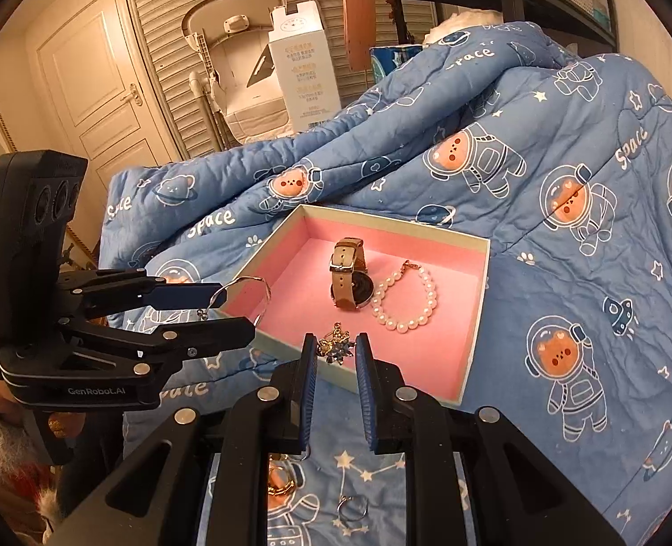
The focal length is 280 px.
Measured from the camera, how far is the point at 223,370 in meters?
0.225

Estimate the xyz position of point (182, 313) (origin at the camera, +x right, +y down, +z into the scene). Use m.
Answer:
(-0.168, 0.045, 0.264)

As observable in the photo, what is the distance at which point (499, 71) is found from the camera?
0.771 feet

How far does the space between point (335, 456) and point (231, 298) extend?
0.514 feet

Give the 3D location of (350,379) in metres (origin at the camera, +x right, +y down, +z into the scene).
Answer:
(0.010, 0.071, 0.174)

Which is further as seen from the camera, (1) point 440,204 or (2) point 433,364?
(1) point 440,204

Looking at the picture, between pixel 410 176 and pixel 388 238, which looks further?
pixel 410 176

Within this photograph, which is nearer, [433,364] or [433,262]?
[433,364]

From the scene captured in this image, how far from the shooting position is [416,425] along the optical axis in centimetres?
6.5

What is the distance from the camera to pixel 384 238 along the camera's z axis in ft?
0.900

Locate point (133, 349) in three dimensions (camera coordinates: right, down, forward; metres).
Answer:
(-0.088, 0.034, 0.092)

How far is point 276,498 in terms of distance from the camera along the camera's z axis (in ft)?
0.474

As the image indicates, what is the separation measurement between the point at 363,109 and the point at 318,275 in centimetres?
26.7

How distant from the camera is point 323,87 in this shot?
471 mm

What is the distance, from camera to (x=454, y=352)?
8.05 inches

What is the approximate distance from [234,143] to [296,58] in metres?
0.854

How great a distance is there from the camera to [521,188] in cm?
23.8

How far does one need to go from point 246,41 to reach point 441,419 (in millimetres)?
1468

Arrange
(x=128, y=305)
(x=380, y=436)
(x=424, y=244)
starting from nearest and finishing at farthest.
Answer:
(x=380, y=436)
(x=128, y=305)
(x=424, y=244)

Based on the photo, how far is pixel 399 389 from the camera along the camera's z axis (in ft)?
0.268

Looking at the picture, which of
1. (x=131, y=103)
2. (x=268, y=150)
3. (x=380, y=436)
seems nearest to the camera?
(x=380, y=436)

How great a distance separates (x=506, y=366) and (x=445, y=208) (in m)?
0.191

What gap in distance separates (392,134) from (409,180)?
60 millimetres
